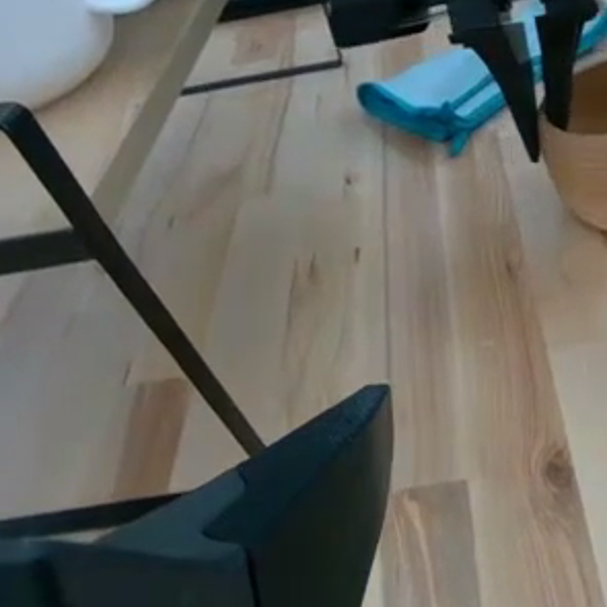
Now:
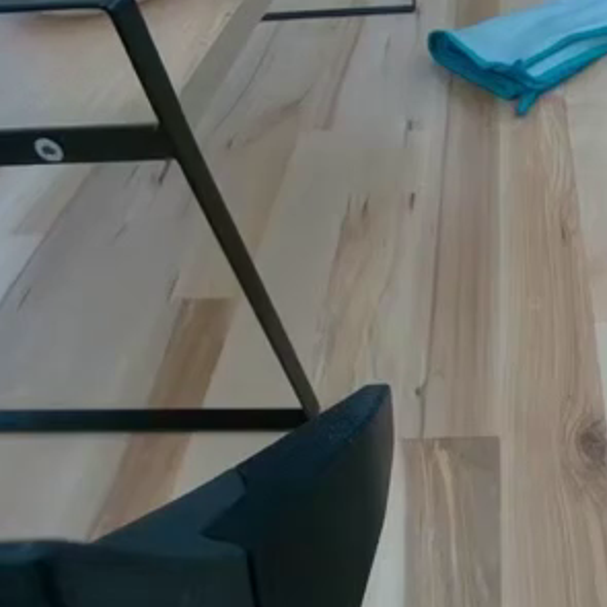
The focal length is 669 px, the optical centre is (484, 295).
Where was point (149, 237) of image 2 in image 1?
[98, 326]
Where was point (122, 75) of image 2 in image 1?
[31, 185]
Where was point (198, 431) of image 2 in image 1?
hidden
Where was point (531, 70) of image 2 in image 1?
[460, 111]
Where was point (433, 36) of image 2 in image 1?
[361, 88]
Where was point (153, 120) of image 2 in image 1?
[67, 225]
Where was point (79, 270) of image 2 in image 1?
[30, 369]
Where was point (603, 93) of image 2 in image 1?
hidden
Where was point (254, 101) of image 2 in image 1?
[191, 175]
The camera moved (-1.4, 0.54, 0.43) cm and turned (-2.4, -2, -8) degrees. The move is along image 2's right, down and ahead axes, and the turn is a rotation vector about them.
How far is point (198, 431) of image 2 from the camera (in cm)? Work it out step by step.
In image 1: hidden, so can't triangulate
Depth by eye ≈ 28.7 cm
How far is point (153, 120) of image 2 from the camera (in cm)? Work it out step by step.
In image 1: (67, 225)
Lens distortion: small
Corrected for the turn = (67, 225) rotated by (2.4, 2, 8) degrees = (111, 143)
Disparity in x = 111 − 153 = -42 px
Pixels from centre = 111 − 484 = -373 px
Depth = (focal length × move right − pixels from centre × move ahead) ÷ disparity = (669 × (-1.4) − (-373) × 0.43) ÷ (-42) = (-936.6 − (-160.39)) ÷ (-42) = -776.21 ÷ (-42) = 18.5 cm
